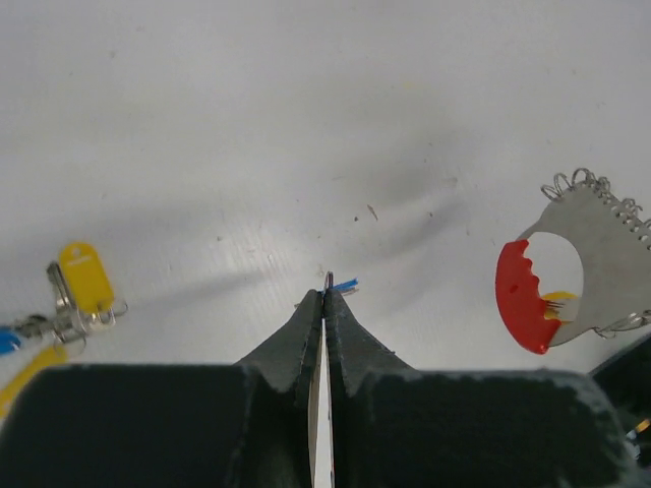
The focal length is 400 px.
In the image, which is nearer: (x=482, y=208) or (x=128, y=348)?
(x=128, y=348)

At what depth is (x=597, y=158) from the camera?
42.7 centimetres

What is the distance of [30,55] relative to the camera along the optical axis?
0.839 feet

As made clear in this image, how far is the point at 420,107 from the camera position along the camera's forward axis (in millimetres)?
353

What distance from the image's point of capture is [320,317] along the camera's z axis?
0.366 ft

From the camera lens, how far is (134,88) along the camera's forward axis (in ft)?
0.90

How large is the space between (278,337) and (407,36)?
0.34 metres

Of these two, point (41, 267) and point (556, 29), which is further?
point (556, 29)

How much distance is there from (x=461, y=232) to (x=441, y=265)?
0.122ft

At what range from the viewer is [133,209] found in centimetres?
27.2

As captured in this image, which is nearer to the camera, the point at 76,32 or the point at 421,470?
the point at 421,470

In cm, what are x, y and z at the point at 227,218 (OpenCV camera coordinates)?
(-7.2, -2.2, 29.3)

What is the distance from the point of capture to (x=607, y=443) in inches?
1.21

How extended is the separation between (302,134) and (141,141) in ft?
0.39

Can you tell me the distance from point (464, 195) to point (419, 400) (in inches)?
14.08

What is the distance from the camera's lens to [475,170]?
0.37 m

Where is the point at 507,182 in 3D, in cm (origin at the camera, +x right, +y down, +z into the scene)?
(17.5, -6.3, 38.2)
